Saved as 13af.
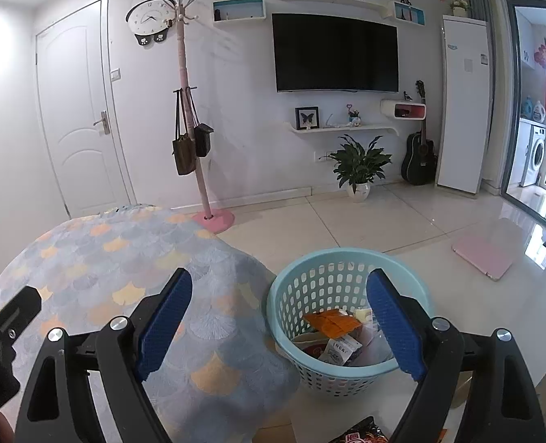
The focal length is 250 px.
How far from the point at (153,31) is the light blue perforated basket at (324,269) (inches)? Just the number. 77
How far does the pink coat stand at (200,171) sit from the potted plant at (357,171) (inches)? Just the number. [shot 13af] 45
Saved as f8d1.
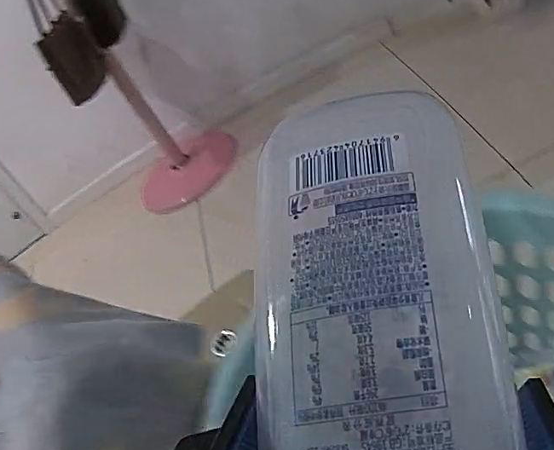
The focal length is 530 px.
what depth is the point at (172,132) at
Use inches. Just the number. 76
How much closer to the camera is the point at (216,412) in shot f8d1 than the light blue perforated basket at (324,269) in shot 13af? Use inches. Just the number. 9
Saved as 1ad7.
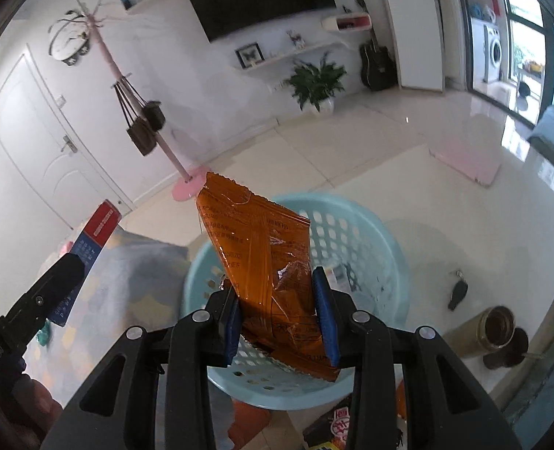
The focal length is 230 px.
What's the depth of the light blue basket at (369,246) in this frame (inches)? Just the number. 10
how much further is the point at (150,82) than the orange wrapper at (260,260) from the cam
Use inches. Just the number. 44
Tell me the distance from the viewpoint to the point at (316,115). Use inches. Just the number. 65
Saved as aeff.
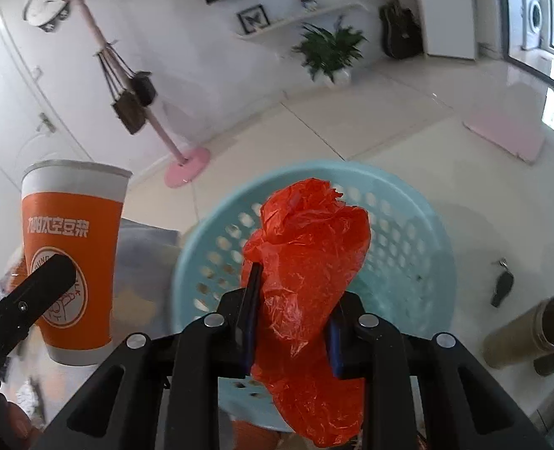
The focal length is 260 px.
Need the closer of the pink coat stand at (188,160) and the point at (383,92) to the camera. point at (383,92)
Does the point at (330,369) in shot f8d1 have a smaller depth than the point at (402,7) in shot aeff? yes
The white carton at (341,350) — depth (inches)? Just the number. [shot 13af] 16
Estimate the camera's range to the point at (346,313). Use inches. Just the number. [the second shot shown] 4
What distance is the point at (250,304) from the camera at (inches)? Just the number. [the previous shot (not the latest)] 3
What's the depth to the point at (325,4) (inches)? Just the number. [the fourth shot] 52
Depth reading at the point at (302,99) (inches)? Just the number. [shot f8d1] 70
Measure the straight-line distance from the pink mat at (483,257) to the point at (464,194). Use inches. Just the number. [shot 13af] 67
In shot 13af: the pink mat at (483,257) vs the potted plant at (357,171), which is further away potted plant
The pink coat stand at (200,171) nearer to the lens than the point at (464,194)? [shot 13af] yes
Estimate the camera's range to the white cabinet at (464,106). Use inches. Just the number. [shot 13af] 62
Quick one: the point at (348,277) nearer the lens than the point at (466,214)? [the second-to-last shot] yes
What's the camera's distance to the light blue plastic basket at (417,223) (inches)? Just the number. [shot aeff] 8
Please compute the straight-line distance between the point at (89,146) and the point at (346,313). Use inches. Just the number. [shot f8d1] 78
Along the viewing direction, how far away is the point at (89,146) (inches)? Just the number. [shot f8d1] 75
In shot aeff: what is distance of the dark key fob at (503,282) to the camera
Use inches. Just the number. 12
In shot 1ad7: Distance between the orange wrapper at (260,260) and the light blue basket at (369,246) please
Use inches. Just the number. 8
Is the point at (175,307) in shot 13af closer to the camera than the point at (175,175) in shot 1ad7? yes
